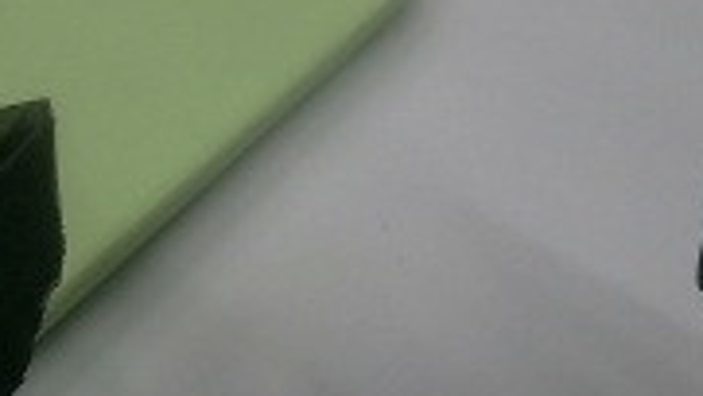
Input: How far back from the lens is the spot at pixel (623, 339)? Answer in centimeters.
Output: 16.2cm
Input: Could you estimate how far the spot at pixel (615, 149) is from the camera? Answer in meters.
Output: 0.192m
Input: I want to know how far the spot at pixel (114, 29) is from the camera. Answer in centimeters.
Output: 19.9cm
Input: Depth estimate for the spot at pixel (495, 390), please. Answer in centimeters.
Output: 15.4cm
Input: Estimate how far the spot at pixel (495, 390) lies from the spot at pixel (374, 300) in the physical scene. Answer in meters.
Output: 0.027m
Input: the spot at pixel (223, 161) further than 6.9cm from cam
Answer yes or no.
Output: yes
